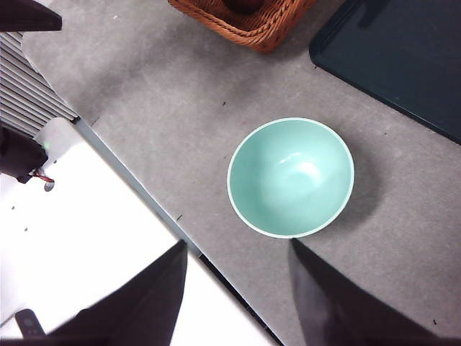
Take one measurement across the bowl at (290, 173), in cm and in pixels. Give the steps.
Actual span: about 12.3 cm
Opposite edges: (227, 177), (353, 177)
Span in the image = 353 - 227 = 126 px
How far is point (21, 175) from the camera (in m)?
0.49
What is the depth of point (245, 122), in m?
0.41
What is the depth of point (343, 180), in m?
0.31
